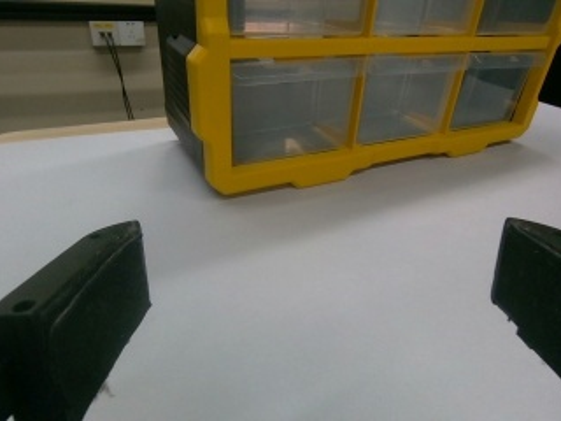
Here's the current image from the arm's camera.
Camera-to-spot at pixel x=193, y=86 range (centimeters)? No need to be exact. 25 cm.
Camera-to-cabinet at x=367, y=97 range (centimeters)? No need to be exact. 34 cm.
Camera-to-wall socket at x=116, y=32 range (centimeters)? No need to be exact. 136 cm.
Camera-to-spot at pixel x=461, y=153 range (centimeters)? No need to be exact. 41 cm.
Camera-to-spot at pixel x=360, y=314 range (centimeters)? No need to be exact. 21 cm.
Camera-to-spot at pixel x=114, y=71 range (centimeters)? No need to be exact. 144 cm.
From where this photo was taken, how far away is the spot at pixel x=447, y=20 (centimeters)? No need to be exact. 33 cm.
